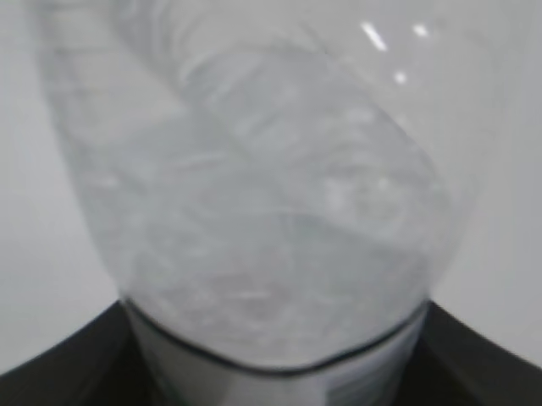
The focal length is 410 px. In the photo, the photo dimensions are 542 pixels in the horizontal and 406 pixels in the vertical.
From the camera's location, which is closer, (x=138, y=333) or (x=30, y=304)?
(x=138, y=333)

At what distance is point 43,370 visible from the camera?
0.068 meters

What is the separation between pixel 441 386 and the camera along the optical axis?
67 mm

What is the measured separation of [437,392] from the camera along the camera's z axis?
69mm

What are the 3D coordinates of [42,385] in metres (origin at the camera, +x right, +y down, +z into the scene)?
(-0.035, 0.030, 0.063)

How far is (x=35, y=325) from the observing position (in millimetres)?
331

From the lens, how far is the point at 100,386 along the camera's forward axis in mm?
63

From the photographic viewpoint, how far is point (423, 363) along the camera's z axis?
74mm

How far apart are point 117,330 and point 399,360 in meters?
0.058

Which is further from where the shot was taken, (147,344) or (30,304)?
(30,304)

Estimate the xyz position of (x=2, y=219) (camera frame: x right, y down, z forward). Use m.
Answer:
(-0.210, 0.025, 0.326)

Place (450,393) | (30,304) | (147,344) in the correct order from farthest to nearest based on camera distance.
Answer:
(30,304), (147,344), (450,393)

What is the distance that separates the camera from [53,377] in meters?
0.065

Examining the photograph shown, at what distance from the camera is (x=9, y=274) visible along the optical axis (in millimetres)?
327

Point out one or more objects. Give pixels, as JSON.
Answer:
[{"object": "bottle", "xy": [271, 212]}]

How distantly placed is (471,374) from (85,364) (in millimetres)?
62

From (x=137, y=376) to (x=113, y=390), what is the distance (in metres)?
0.013
